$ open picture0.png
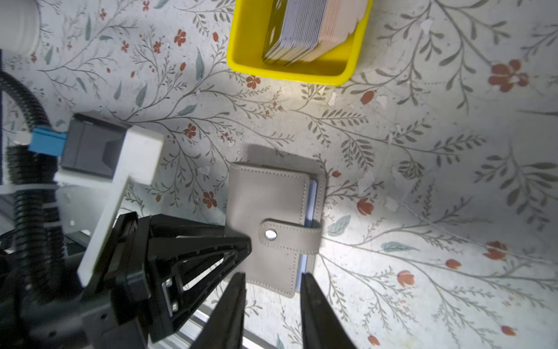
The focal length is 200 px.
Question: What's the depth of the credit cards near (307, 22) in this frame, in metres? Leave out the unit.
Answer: 0.126

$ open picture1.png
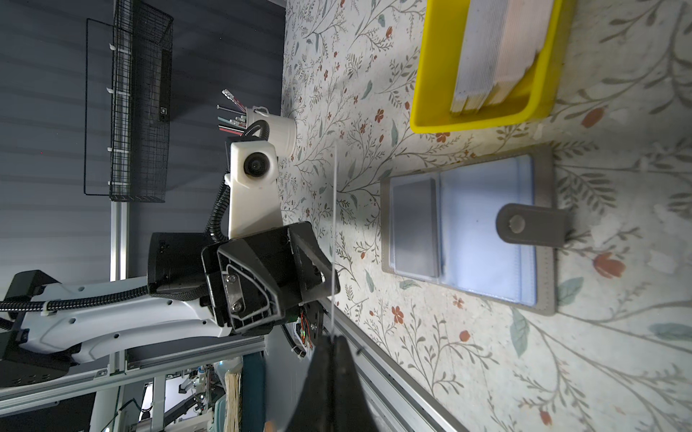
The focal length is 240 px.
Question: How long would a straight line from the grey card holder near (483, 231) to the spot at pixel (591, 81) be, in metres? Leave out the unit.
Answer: 0.104

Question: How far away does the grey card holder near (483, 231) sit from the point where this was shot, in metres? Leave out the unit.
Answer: 0.187

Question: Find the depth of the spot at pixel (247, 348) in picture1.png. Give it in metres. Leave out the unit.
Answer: 0.773

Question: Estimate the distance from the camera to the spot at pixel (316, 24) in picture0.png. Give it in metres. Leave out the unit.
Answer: 0.125

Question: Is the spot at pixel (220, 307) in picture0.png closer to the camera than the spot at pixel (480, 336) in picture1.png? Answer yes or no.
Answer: Yes

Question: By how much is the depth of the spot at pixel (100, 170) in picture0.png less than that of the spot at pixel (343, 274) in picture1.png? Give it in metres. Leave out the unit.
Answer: 0.267

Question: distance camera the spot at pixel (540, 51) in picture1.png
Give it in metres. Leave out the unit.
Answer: 0.131

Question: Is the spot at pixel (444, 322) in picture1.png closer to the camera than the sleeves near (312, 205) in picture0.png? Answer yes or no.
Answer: No

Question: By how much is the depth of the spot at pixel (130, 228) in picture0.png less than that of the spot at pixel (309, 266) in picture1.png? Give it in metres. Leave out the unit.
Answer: 0.042

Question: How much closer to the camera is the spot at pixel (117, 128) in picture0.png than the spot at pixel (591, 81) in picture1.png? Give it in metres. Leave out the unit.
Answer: 0.028

